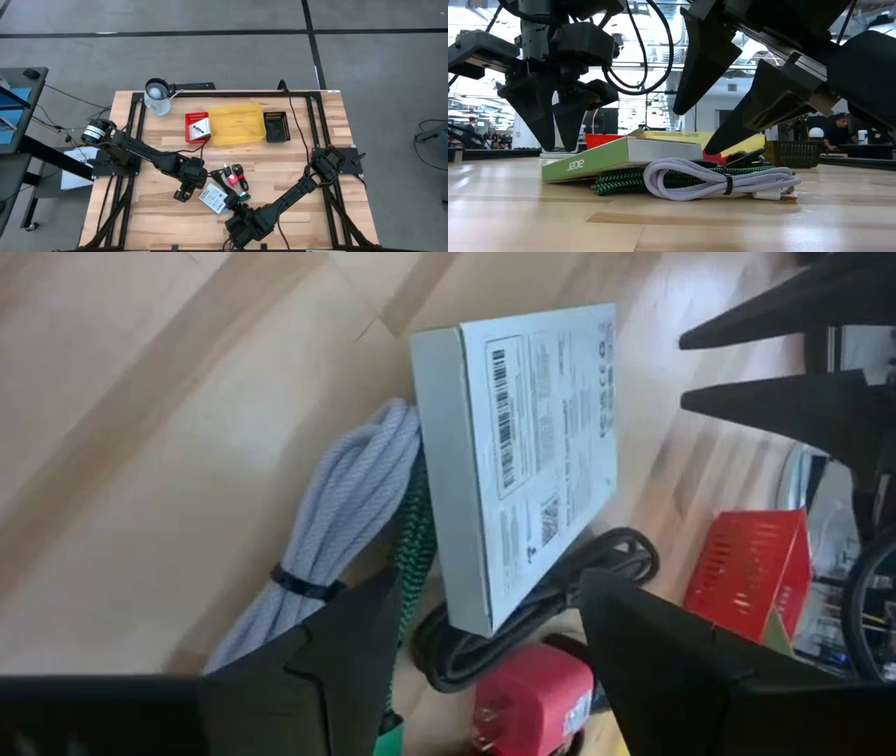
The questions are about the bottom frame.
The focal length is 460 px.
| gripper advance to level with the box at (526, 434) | 3.2 cm |
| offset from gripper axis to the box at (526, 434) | Right: 1.1 cm / up: 3.0 cm |
